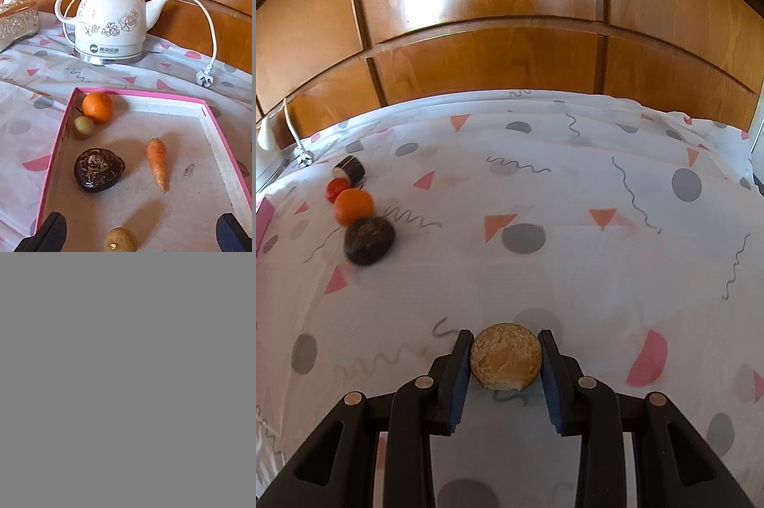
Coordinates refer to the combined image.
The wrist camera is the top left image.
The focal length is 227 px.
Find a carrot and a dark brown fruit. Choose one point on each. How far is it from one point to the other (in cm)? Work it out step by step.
Carrot: at (157, 161), depth ≈ 23.3 cm
Dark brown fruit: at (99, 169), depth ≈ 20.1 cm
Offset across the image ≈ 5.4 cm
Depth offset = 23.3 − 20.1 = 3.2 cm
Straight-line distance = √(offset across the image² + depth offset²) = √(5.4² + 3.2²) = 6.3 cm
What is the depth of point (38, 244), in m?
0.08
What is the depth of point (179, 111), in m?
0.32
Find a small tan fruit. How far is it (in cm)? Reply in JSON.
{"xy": [121, 244], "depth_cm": 15.6}
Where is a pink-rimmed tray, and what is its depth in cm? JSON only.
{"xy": [53, 161], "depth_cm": 20.0}
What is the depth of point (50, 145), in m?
0.25
